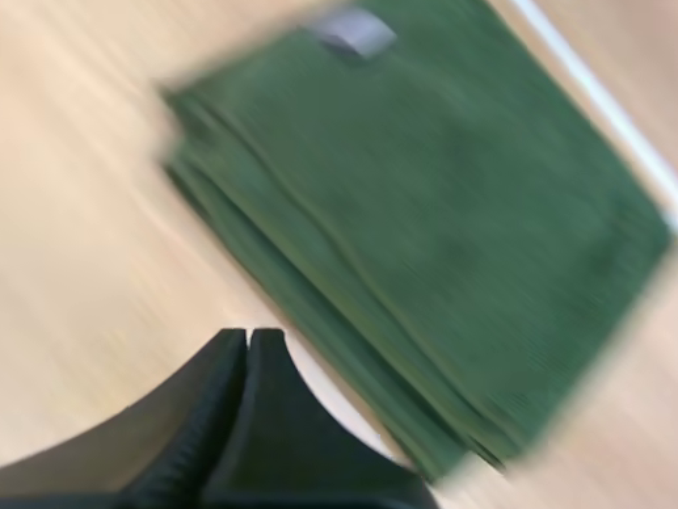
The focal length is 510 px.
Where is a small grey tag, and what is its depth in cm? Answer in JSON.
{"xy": [353, 30], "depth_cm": 24.6}
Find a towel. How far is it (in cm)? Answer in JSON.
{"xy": [417, 194], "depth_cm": 22.9}
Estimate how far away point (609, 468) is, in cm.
25.4
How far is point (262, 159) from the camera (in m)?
0.21
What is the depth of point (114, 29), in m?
0.21
